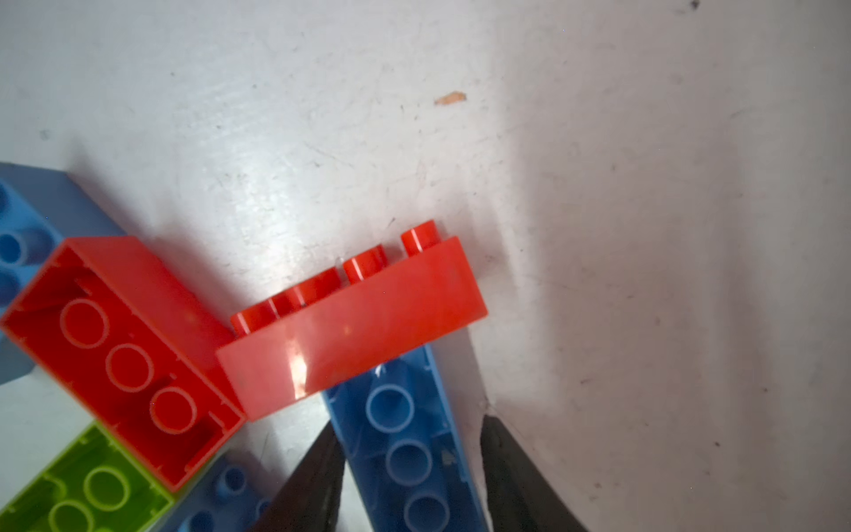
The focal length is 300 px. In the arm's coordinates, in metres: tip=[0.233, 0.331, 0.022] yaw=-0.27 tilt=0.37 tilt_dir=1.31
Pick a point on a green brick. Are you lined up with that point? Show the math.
Green brick: at (93, 492)
Spot straight below the gripper: (406, 434)
Error right in the image: about -0.093 m
Error up in the image: about -0.012 m
Image right, in the arm's axes = (cos(yaw), sin(yaw)) = (cos(-0.27), sin(-0.27)) = (0.964, -0.267)
Image up, in the arm's axes = (-sin(yaw), cos(yaw)) = (0.267, 0.964)
Move = error right * image right + error up * image up = -0.093 * (0.964, -0.267) + (-0.012) * (0.267, 0.964) = (-0.093, 0.013) m
Target = tip + move = (0.233, 0.331) + (-0.093, 0.013) = (0.140, 0.344) m
Distance to move = sqrt((-0.093)^2 + 0.013^2) = 0.094 m
Lined up (within 0.02 m)? 0.094 >= 0.02, so no
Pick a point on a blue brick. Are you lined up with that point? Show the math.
Blue brick: at (388, 407)
Spot straight below the gripper: (406, 434)
Error right in the image: about -0.006 m
Error up in the image: about 0.013 m
Image right, in the arm's axes = (cos(yaw), sin(yaw)) = (cos(-0.27), sin(-0.27)) = (0.964, -0.267)
Image up, in the arm's axes = (-sin(yaw), cos(yaw)) = (0.267, 0.964)
Move = error right * image right + error up * image up = -0.006 * (0.964, -0.267) + 0.013 * (0.267, 0.964) = (-0.002, 0.014) m
Target = tip + move = (0.233, 0.331) + (-0.002, 0.014) = (0.231, 0.345) m
Distance to move = sqrt((-0.002)^2 + 0.014^2) = 0.014 m
Lined up (within 0.02 m)? 0.014 < 0.02, so yes
